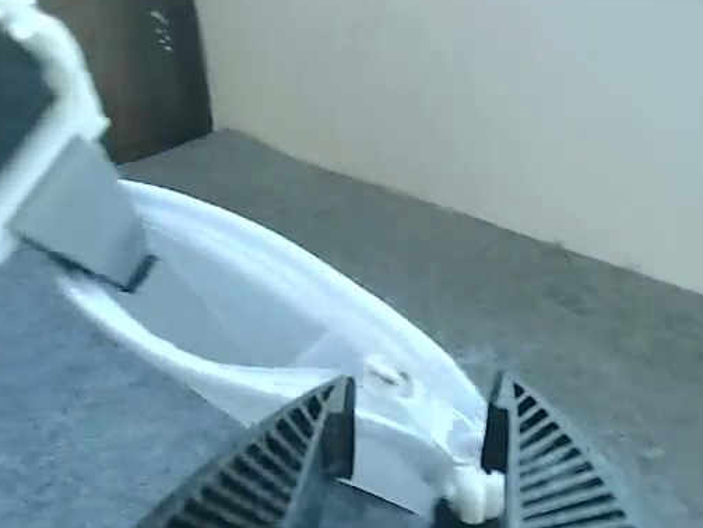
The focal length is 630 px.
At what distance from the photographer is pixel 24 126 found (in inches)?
5.21

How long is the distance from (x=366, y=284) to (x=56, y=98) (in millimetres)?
341

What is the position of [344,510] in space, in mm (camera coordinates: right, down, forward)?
(-3, 120, 306)

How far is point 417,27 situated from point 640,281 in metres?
0.260

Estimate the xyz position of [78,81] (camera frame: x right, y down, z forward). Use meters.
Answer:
(-0.056, -0.038, 0.137)

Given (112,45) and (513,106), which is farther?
(112,45)

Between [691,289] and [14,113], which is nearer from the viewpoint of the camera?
[14,113]

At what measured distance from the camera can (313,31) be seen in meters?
0.572

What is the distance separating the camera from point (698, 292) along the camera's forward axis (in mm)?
433

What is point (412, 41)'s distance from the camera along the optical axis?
505 mm

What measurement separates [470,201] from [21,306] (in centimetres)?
35.1

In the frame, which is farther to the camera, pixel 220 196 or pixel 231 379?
pixel 220 196

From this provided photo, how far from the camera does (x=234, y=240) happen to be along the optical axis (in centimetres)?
17.3

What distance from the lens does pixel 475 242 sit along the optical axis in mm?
505

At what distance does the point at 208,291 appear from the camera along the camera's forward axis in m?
0.184

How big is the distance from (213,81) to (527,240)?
0.396 metres

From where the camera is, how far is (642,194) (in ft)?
1.413
